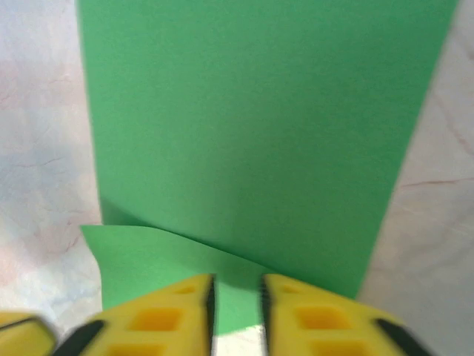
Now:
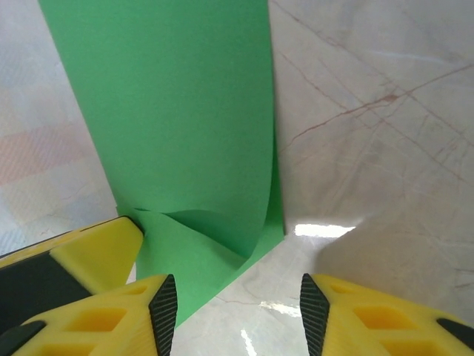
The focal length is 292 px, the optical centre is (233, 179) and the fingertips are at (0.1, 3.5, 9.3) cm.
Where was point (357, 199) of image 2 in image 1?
[456, 272]
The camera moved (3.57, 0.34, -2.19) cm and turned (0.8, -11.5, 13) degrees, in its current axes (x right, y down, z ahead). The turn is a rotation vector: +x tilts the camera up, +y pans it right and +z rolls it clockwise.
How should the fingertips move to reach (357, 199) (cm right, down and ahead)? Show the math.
Same point in image 1: (456, 272)
Lens distortion: small
With the camera's turn undone = (456, 272) rotated by (-0.8, 11.5, -13) degrees = (589, 225)
Disparity in x = 589 - 357 = 232 px
Pixels from centre = 589 - 233 = 356 px
Depth = (focal length · move right - pixels from centre · move ahead) / disparity = (292 · 3.57 - 356 · (-2.19)) / 232 = (1042.44 - (-779.64)) / 232 = 1822.08 / 232 = 7.9 cm
Right of the camera = (x - centre x) · depth / focal length = (357 - 233) · 7.9 / 292 = 3.4 cm
Down from the camera = (y - centre y) · depth / focal length = (199 - 179) · 7.9 / 292 = 0.5 cm
Offset = (right, down, depth) - fingertips = (3.4, 0.5, 7.9) - (0.1, 3.5, 9.3) = (3.3, -3.0, -1.4) cm
If I closed now, would that point be between the fingertips? no
